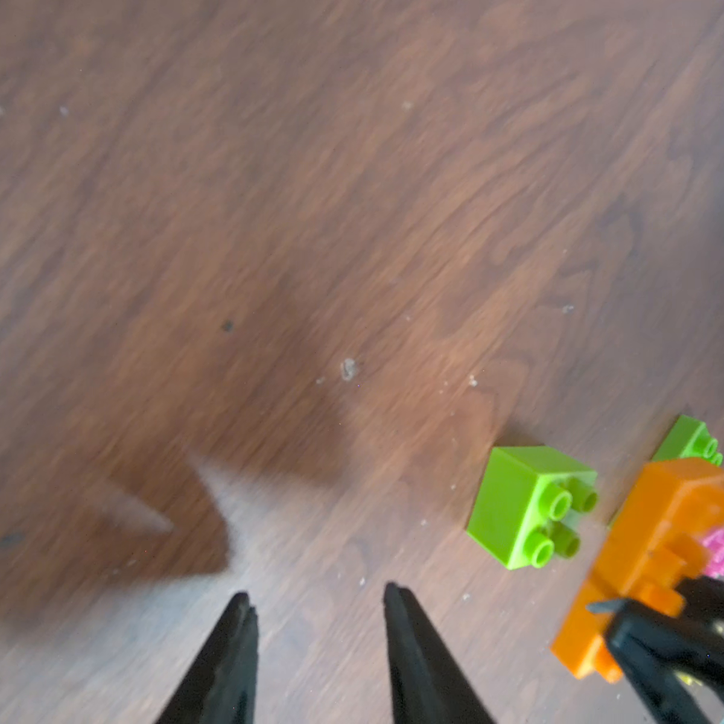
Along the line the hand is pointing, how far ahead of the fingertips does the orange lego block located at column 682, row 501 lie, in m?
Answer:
approx. 0.039 m
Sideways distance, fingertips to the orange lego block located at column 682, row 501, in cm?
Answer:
right: 11.7 cm
